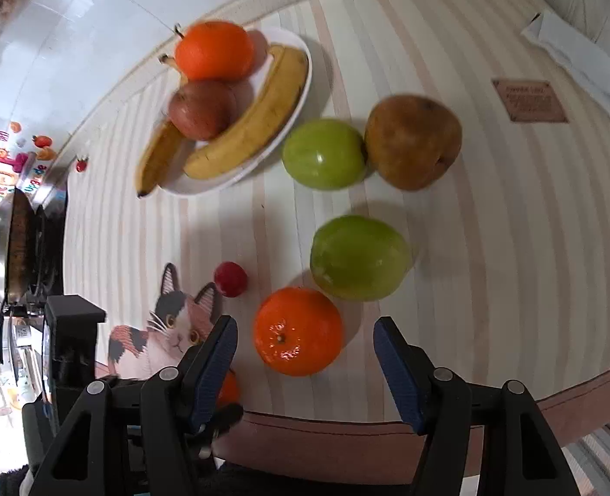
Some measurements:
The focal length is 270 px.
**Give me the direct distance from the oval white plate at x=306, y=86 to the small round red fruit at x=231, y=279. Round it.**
7 inches.

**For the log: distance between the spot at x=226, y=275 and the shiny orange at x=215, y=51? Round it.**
8 inches.

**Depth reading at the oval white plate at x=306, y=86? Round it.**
8 inches.

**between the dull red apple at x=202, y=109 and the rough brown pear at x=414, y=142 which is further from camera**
The dull red apple.

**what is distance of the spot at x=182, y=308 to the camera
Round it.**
10 inches.

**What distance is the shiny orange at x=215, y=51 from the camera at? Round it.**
8 inches.

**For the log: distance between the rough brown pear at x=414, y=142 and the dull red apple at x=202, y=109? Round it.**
7 inches.

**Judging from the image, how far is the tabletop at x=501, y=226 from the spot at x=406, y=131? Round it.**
4 inches.

